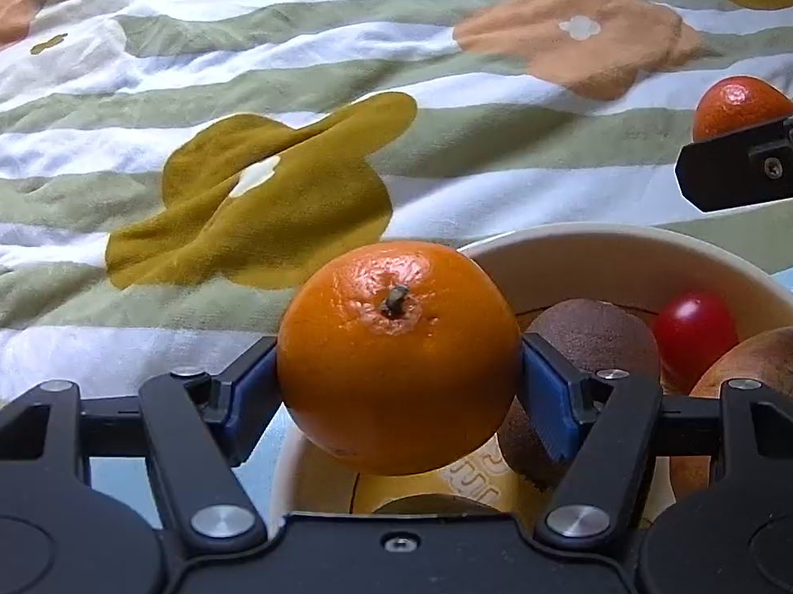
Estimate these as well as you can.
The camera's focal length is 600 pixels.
Operator: What's the grasp width for the mandarin at (399, 345)? Reply in plain English.
Robot: The real-world width of the mandarin at (399, 345) is close to 54 millimetres.
Operator: Tell me how far it is between the mandarin at (399, 345) and the brown kiwi at (596, 335). Reply in plain English.
Robot: A straight line from the mandarin at (399, 345) to the brown kiwi at (596, 335) would be 84 millimetres long.
Operator: Quick one: depth of the mandarin at (399, 345)? Reply in plain English.
Robot: From the viewpoint of this photo, the mandarin at (399, 345) is 121 millimetres away.
Operator: how far away is the brown kiwi at (596, 335) from the camera in this shot
Reply in plain English.
Robot: The camera sees the brown kiwi at (596, 335) at a depth of 178 millimetres.
